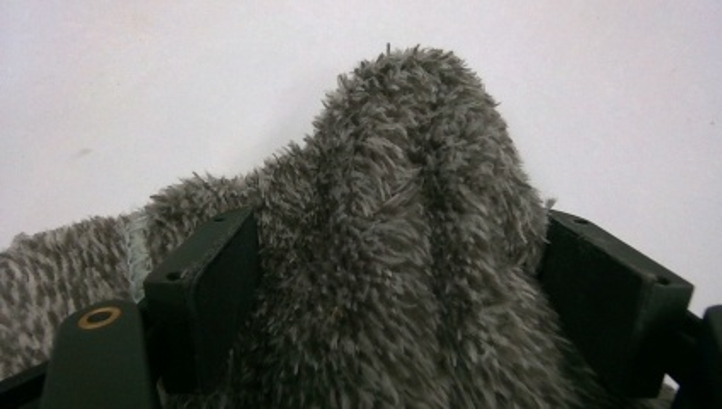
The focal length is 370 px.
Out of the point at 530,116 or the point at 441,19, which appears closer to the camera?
the point at 530,116

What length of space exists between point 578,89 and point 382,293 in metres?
0.112

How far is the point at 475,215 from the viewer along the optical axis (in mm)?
83

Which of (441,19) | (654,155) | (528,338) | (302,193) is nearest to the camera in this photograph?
(528,338)

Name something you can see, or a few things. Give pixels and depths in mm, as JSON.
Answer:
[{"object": "sock", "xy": [401, 256], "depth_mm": 82}, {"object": "white table", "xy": [171, 84], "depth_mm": 144}]

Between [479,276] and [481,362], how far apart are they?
0.67 inches

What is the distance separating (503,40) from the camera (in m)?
0.146

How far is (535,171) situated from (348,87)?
0.219 ft

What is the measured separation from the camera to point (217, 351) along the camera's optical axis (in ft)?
0.233

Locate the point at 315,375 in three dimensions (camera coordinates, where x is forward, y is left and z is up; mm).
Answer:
(76, 9, -35)

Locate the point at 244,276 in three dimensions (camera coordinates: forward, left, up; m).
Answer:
(0.084, 0.027, -0.016)

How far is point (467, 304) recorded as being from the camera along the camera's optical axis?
0.077 meters

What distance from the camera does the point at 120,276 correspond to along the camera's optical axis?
0.295 ft

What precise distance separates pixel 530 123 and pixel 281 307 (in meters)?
0.103

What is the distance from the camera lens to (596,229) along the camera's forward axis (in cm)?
8.2

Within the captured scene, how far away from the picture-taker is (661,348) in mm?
66

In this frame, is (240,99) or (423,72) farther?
(240,99)

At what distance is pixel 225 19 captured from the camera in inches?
6.26
